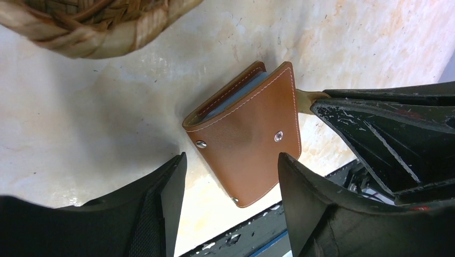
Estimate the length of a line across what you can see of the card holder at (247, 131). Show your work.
Physical span ≈ 7.8 cm
Edges: (211, 167), (296, 99)
Span in the image = √((296 − 211)² + (167 − 99)²) = 109 px
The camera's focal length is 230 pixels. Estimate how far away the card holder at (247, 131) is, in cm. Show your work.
Distance = focal length × physical span / span in the image = 230 × 7.8 / 109 = 16.5 cm
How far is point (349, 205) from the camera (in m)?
0.067
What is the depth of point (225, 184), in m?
0.175
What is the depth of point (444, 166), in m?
0.126
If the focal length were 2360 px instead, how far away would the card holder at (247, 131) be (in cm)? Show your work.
Distance = focal length × physical span / span in the image = 2360 × 7.8 / 109 = 168.9 cm
